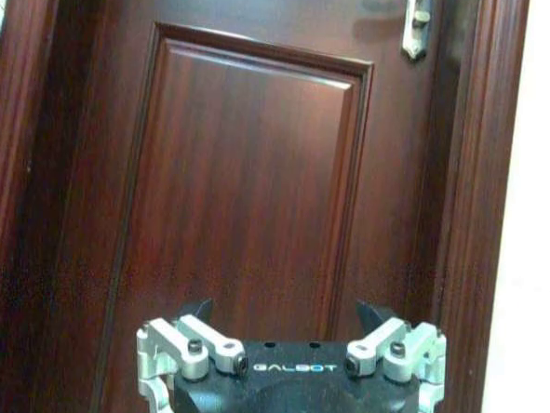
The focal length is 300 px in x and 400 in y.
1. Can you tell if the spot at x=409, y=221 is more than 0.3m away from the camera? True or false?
true
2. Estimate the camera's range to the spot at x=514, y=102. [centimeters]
Maybe 44.0cm.
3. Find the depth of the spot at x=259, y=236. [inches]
Looks like 22.4in.
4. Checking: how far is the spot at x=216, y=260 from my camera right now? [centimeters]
Looks like 56.9cm.
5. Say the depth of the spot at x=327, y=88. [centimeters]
I'd say 57.7cm.
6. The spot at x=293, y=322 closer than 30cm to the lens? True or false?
false
